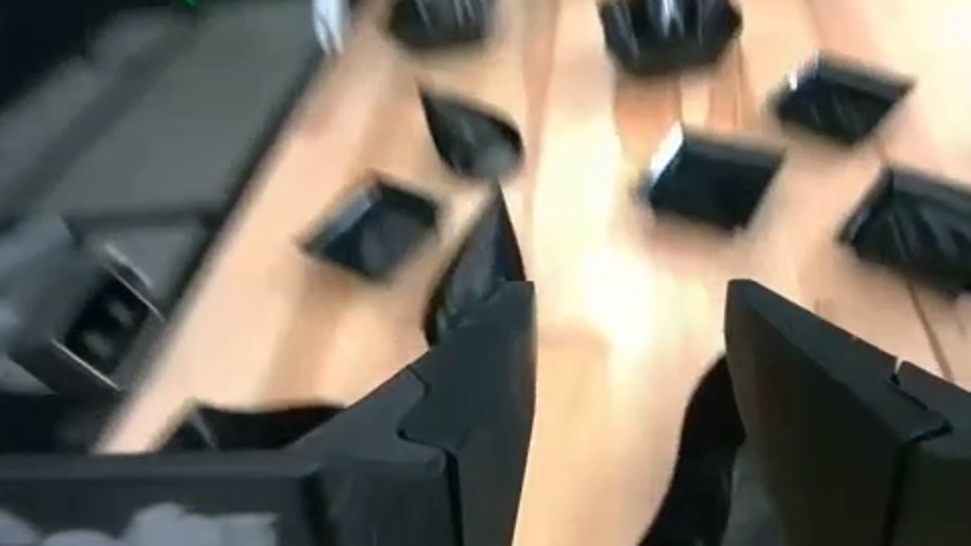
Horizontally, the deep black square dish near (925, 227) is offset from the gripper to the right.
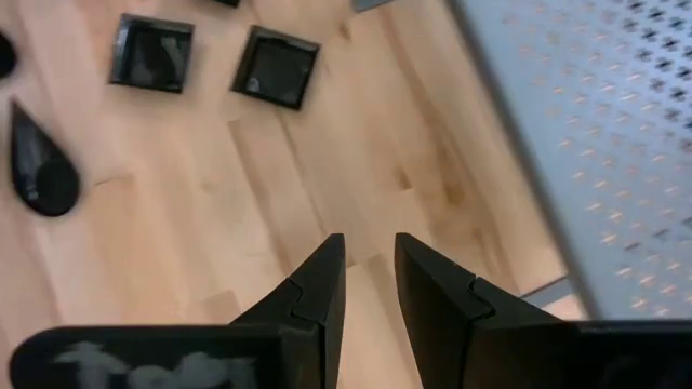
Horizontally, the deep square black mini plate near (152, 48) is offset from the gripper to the left.
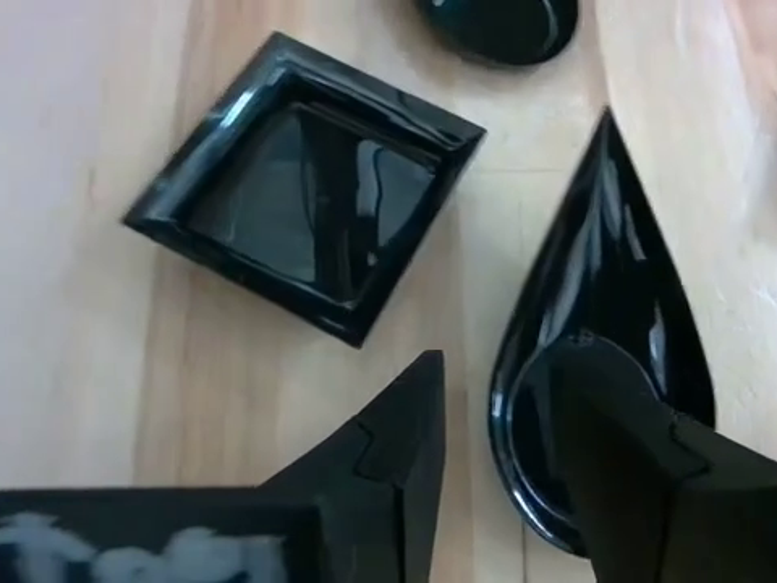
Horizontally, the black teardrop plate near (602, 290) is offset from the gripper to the right.
